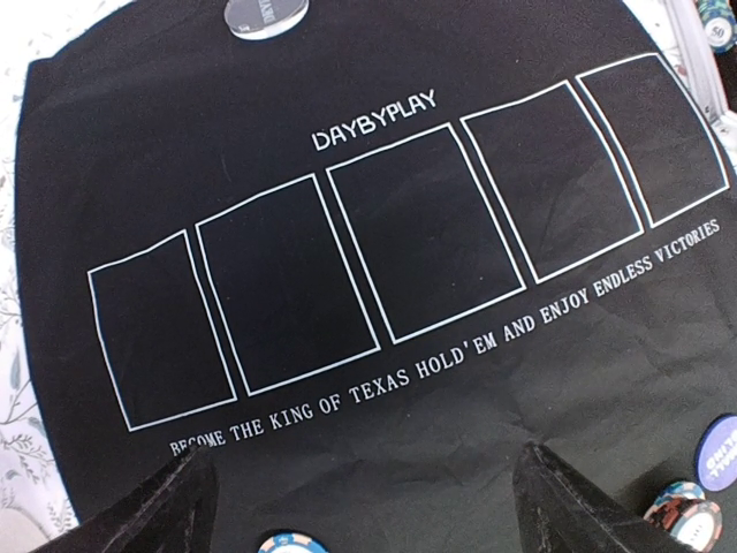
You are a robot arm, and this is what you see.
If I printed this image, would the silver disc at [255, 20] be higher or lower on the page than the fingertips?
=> In the image, the silver disc at [255, 20] appears higher than the fingertips.
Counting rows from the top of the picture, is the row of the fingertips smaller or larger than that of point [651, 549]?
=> The row number is smaller for the fingertips.
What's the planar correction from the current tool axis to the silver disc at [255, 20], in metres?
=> Shift 0.075 metres left and 0.145 metres up.
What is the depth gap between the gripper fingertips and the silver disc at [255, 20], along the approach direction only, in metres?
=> About 0.208 metres, forward only.
